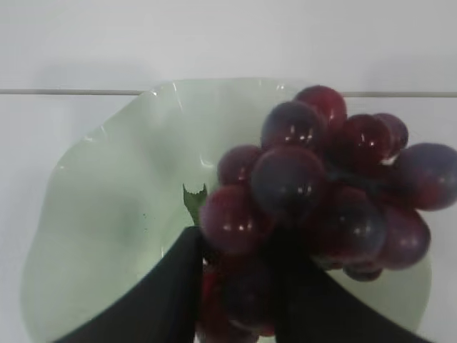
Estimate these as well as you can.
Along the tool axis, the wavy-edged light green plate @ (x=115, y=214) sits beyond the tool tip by 9.8 cm.
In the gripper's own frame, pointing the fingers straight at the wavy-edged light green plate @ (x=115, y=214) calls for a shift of 7.6 cm left and 4.1 cm down.
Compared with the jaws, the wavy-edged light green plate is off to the left.
